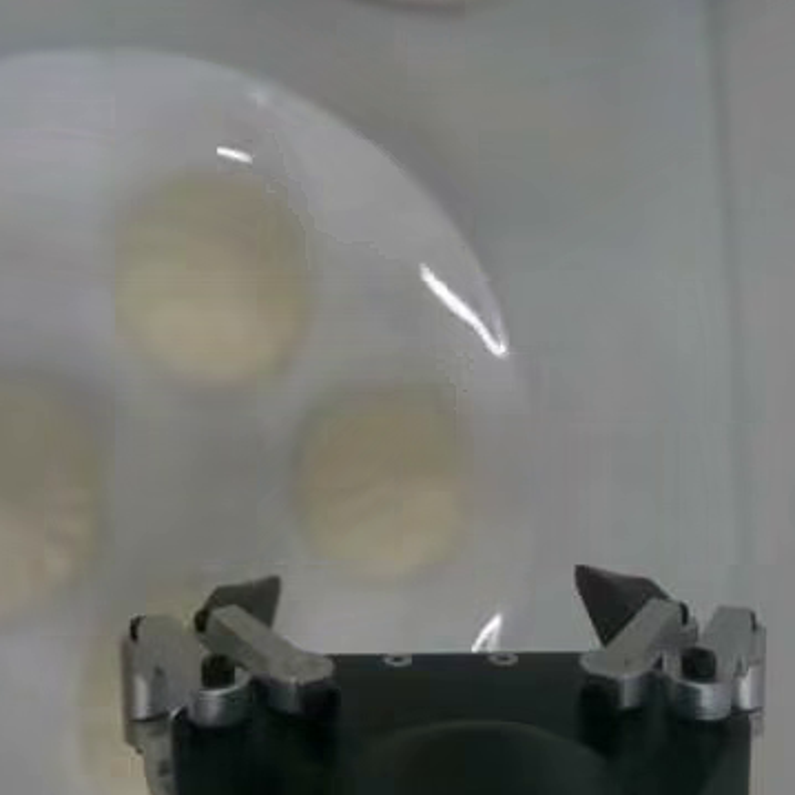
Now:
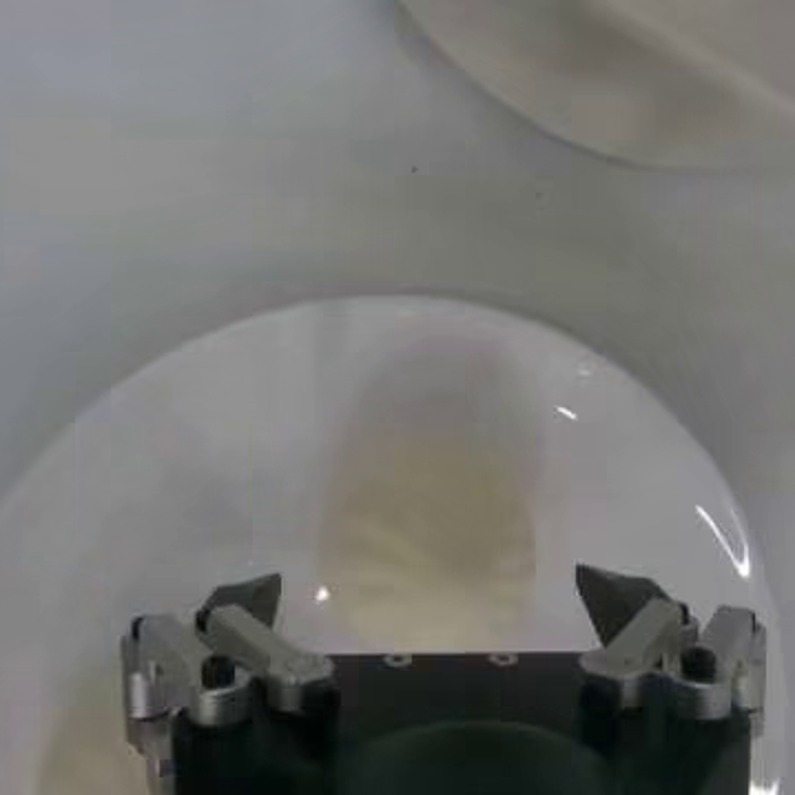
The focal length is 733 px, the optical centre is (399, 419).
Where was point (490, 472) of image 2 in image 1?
[241, 253]
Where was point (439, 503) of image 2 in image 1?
[199, 279]
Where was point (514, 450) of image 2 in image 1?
[260, 233]
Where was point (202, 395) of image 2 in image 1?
out of view
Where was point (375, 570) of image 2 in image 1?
[146, 339]
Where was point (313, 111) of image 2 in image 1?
out of view
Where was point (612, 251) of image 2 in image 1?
[322, 85]
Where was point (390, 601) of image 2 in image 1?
[164, 367]
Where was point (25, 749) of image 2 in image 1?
out of view
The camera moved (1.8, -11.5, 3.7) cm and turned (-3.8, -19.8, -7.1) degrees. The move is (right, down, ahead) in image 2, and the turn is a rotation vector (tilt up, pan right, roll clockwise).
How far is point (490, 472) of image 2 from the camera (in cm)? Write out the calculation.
In image 1: (241, 253)
Lens distortion: small
Without the rotation = (241, 253) rotated by (3.8, 19.8, 7.1) degrees = (521, 200)
Shift in y = 200 − 472 = -272 px
Pixels from centre = 200 − 419 = -219 px
Depth = (focal length × move down − pixels from centre × move ahead) / shift = (733 × (-11.5) − (-219) × 3.7) / (-272) = (-8429.5 − (-810.3)) / (-272) = -7619.2 / (-272) = 28.0 cm
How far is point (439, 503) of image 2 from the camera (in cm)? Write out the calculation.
In image 1: (199, 279)
Lens distortion: small
Without the rotation = (199, 279) rotated by (3.8, 19.8, 7.1) degrees = (477, 225)
Shift in y = 225 − 503 = -278 px
Pixels from centre = 225 − 419 = -194 px
Depth = (focal length × move down − pixels from centre × move ahead) / shift = (733 × (-11.5) − (-194) × 3.7) / (-278) = (-8429.5 − (-717.8)) / (-278) = -7711.7 / (-278) = 27.7 cm
